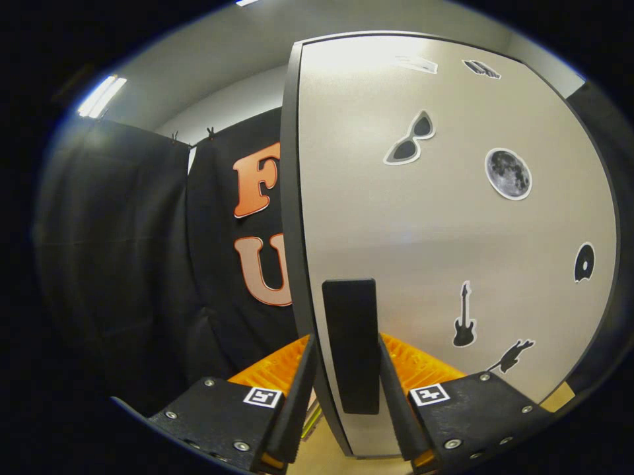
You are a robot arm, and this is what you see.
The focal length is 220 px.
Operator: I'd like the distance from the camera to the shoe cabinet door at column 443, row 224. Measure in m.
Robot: 0.130 m
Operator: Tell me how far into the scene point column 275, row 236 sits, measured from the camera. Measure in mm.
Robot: 779 mm
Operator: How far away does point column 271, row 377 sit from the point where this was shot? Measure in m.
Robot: 0.083 m
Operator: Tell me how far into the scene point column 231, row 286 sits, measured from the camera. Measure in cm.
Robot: 85.5 cm
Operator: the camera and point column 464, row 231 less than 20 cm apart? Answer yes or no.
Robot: yes
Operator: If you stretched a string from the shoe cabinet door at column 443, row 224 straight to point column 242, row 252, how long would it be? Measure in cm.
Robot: 81.4 cm
